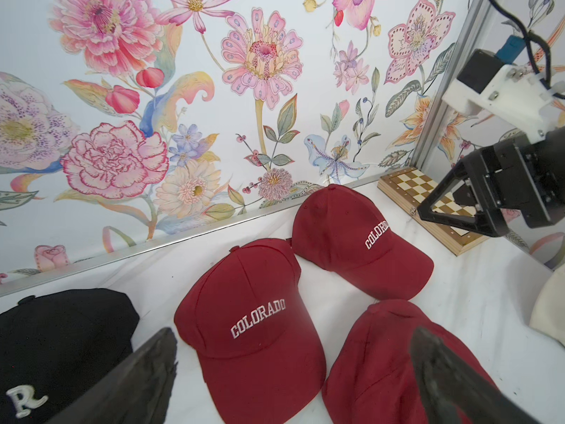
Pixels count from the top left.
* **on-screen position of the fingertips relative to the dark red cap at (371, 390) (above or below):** above
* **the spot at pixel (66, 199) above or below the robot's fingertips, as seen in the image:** above
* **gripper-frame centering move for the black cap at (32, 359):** 11.1 inches to the left, 6.6 inches down
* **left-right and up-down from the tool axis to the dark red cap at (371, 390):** 3.1 inches to the right, 7.1 inches down
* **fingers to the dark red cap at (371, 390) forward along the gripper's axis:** 3.0 inches
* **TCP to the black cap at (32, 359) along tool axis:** 3.8 inches
